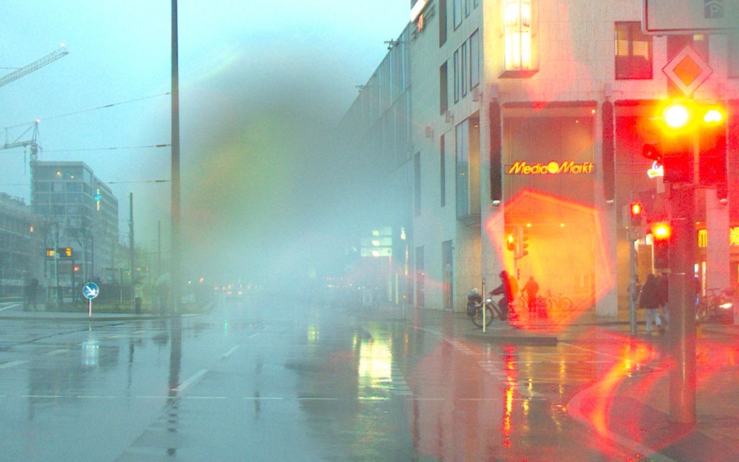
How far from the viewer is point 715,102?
154ft

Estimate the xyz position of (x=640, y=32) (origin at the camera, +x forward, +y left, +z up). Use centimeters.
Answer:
(1104, -288, 201)

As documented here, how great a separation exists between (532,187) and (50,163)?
914 inches

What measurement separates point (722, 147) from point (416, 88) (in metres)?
21.1

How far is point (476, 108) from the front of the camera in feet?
156

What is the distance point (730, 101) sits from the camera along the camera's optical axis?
46.8 metres

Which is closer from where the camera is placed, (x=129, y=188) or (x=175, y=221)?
(x=129, y=188)

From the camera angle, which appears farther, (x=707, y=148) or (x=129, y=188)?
(x=707, y=148)

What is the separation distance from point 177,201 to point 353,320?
15.3 m

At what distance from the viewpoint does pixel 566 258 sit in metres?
52.3

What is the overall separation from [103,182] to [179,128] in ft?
24.6

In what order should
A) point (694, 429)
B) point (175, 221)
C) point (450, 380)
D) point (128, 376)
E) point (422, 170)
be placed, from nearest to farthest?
point (694, 429), point (128, 376), point (175, 221), point (450, 380), point (422, 170)

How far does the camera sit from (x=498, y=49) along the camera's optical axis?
11.3 meters

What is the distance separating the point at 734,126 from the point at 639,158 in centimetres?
4201

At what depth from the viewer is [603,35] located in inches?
441

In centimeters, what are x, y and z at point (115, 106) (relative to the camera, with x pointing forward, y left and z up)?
(4506, 1155, 539)

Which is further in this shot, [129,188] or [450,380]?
[450,380]

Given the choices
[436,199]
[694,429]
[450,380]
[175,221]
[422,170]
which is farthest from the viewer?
[422,170]

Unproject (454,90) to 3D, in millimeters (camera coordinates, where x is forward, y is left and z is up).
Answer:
(52146, -4314, 6839)

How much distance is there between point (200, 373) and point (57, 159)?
25.1 m

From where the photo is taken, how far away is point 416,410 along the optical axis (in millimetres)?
56258

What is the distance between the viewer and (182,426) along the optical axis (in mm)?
10034

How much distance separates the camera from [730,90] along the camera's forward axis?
46.9m
